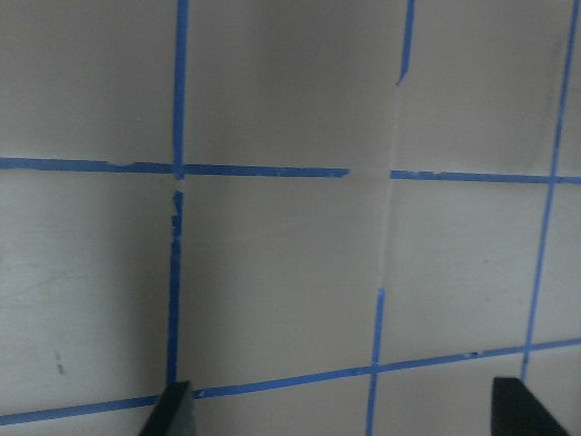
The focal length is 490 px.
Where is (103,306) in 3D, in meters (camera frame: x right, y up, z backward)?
(-0.179, -0.086, -0.481)

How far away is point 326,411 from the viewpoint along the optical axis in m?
0.59

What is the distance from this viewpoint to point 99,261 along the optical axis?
47.2 centimetres

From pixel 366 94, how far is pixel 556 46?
0.897 feet

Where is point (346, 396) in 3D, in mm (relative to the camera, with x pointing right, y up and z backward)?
(68, -216, -595)

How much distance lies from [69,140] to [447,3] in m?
0.42

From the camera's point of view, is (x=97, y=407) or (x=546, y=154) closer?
(x=97, y=407)

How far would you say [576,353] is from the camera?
72.4 cm

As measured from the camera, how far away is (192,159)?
48.3 cm

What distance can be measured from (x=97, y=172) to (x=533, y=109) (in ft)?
1.69

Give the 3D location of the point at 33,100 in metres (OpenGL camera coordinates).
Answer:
(-0.221, 0.101, -0.429)

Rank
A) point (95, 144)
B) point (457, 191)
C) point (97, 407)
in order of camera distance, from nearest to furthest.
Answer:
point (95, 144), point (97, 407), point (457, 191)

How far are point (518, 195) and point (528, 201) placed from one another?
0.02 m

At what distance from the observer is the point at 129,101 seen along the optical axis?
17.90 inches

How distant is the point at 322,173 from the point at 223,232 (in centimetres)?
12.3

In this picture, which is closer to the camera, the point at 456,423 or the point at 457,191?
the point at 457,191

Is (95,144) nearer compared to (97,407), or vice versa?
(95,144)

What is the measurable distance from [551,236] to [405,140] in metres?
0.27

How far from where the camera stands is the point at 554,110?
62.1cm

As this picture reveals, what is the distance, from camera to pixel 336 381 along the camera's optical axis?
0.59m

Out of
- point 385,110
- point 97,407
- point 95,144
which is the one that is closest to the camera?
point 95,144

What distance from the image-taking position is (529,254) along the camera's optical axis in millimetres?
654

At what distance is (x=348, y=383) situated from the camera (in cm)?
59.3
